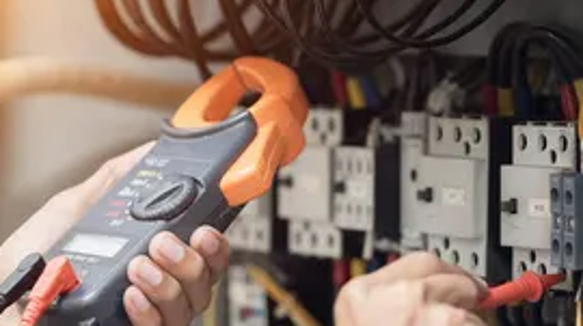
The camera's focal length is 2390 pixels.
Question: What depth would a depth sensor at the camera report for the red test lead near <521, 290>? In metres, please. Leave out the unit.
Answer: 1.32

Question: What's the distance from my viewpoint to the point at <180, 175>? In metres, please. Leave out the unit.
Answer: 1.33

Question: Ranking the point at <335, 245> and the point at <353, 307> by distance from the camera, which comes out farther?
Answer: point at <335, 245>

Question: More than 0.63 m between the camera and the point at <171, 180>? (Y/N)
Answer: Y

Question: Kindly provide the distance between the red test lead near <521, 290> and the point at <353, 307>. In metres, please. Leave out the unit.
Answer: 0.17

